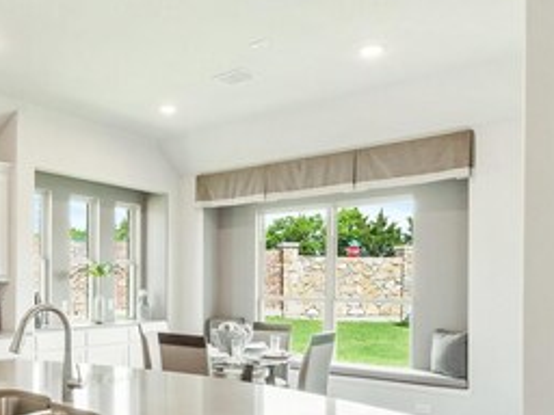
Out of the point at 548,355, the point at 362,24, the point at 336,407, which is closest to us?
the point at 336,407

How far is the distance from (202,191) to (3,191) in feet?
7.74

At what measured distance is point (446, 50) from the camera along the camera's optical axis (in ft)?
14.9

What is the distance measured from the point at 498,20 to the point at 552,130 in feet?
3.09

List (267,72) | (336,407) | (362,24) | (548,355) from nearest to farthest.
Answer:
(336,407) → (548,355) → (362,24) → (267,72)

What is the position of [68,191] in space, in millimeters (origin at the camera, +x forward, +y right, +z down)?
(5933, -2212, -172)

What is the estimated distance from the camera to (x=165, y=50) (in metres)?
4.15

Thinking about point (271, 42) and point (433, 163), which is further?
point (433, 163)

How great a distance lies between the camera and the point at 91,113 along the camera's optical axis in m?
5.49

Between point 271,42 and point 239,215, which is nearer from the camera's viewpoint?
point 271,42

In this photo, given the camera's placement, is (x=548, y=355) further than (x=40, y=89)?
No

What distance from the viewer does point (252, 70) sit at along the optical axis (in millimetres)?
4653

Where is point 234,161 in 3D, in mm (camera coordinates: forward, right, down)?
(6373, -503, -466)

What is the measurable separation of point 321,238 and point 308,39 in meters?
2.60

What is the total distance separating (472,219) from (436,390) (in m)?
1.47

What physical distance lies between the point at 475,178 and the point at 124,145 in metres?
3.33

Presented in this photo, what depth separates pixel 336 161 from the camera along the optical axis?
5872 millimetres

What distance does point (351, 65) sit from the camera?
4.70 metres

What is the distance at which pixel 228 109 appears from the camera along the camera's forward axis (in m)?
5.62

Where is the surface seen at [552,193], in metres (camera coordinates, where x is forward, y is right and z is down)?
(3.48, 1.40, -0.04)

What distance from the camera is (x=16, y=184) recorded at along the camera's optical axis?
16.2 ft

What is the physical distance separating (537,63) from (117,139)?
3.89m

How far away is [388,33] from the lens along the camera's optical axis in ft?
13.7
